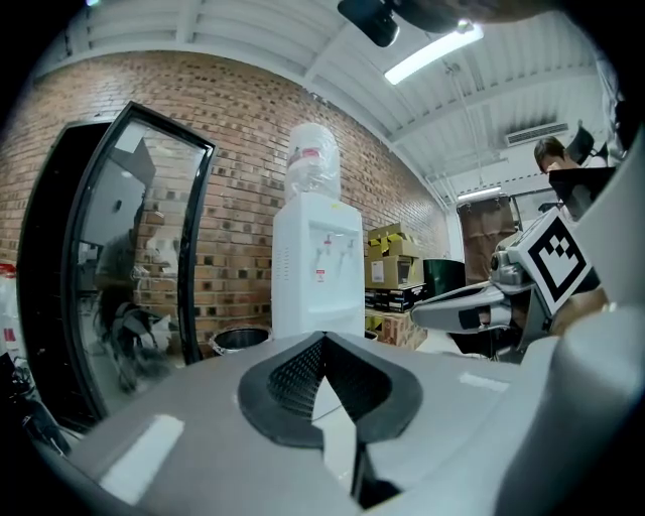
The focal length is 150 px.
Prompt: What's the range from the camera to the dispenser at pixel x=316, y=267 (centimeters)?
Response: 50.8

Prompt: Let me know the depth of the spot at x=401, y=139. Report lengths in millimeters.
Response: 2155

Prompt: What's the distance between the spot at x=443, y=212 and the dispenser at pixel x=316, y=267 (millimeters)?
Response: 5786

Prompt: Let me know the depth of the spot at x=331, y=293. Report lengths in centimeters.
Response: 53.1

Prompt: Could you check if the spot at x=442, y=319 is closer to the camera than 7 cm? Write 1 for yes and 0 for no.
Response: 0

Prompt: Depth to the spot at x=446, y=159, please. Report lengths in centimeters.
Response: 266.8

